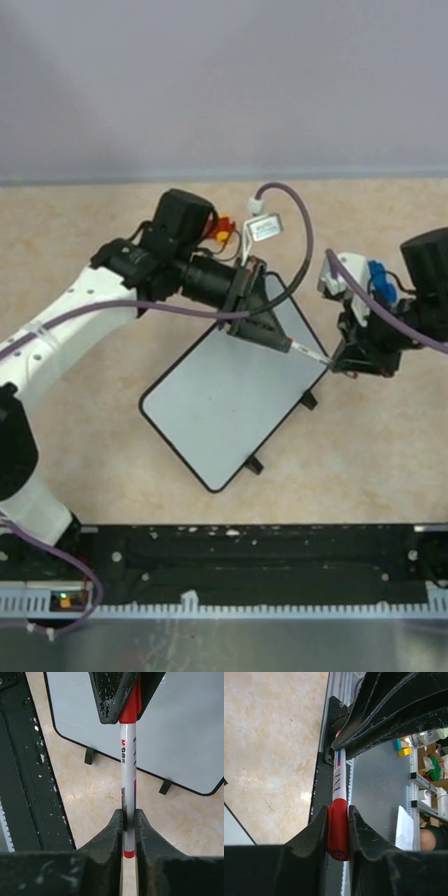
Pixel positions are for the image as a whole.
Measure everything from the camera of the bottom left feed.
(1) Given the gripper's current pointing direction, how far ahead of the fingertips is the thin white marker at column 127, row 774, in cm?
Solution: 0.8 centimeters.
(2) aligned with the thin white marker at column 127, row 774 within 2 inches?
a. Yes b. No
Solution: a
